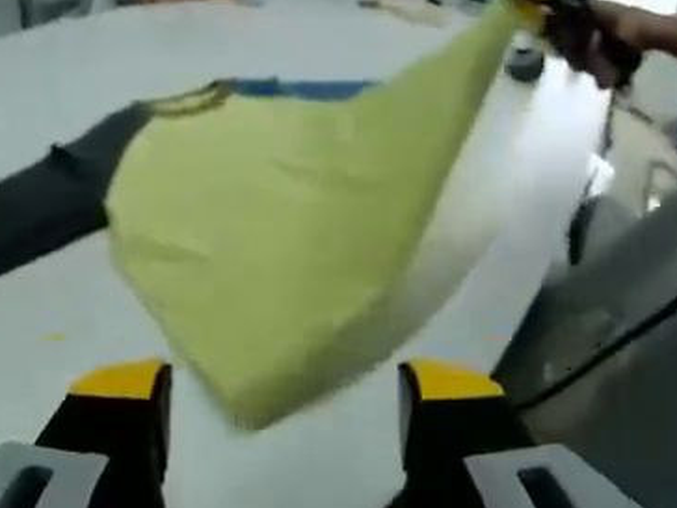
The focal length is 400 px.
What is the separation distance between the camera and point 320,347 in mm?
247

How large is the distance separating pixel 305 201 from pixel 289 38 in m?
0.586

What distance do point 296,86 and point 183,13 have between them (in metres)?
0.600

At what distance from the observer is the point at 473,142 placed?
1.676 ft

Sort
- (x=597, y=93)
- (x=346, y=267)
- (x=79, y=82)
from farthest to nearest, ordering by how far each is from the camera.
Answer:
(x=597, y=93)
(x=79, y=82)
(x=346, y=267)

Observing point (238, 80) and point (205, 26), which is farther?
point (205, 26)

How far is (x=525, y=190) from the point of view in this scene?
1.435 feet

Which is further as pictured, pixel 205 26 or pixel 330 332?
pixel 205 26

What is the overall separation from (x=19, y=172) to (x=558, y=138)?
780 millimetres

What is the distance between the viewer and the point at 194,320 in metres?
0.242

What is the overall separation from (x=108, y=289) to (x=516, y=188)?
433 millimetres

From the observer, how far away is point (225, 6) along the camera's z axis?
974mm

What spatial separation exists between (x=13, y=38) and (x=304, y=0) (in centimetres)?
97.0

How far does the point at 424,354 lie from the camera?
0.257 meters

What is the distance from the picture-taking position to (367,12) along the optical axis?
117.9 centimetres

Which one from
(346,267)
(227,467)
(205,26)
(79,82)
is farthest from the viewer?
(205,26)

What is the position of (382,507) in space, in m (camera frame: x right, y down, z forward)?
(0.028, 0.136, 0.181)

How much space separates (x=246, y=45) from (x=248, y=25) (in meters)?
0.189

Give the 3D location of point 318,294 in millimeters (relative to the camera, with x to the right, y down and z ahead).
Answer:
(-13, 29, 277)

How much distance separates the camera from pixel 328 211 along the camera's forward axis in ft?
1.127

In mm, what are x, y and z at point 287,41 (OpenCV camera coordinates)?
(-97, -434, 728)

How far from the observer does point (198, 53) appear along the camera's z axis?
1.998 ft

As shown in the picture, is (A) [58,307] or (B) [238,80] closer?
(A) [58,307]
